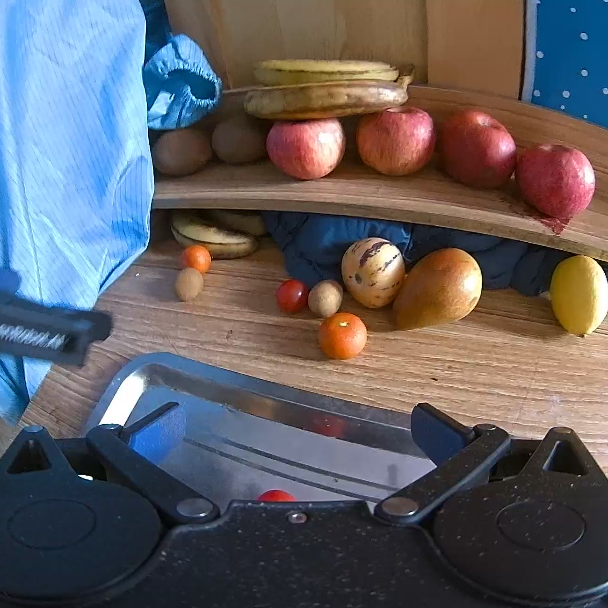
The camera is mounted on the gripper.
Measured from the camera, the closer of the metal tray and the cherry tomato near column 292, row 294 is the metal tray.
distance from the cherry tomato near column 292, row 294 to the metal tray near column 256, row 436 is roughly 11.1 centimeters
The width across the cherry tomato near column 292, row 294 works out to 2.4 centimeters.
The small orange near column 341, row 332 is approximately 3.3 centimeters in width.
